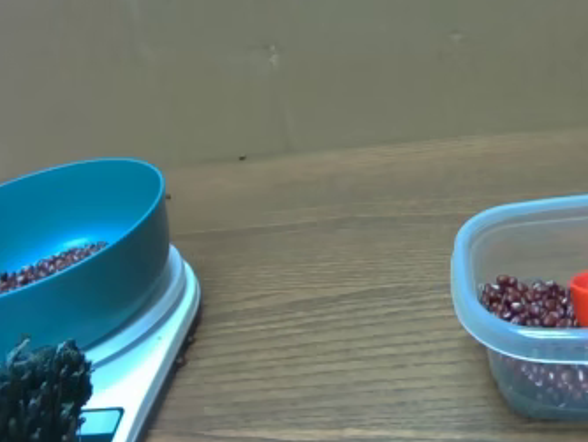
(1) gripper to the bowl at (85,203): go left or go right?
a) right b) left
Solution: b
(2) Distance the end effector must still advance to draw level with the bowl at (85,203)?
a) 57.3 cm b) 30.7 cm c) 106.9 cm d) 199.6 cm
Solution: b
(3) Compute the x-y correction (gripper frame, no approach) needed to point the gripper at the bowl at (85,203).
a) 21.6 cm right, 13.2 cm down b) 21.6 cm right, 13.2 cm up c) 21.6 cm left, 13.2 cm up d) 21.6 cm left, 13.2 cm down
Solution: d
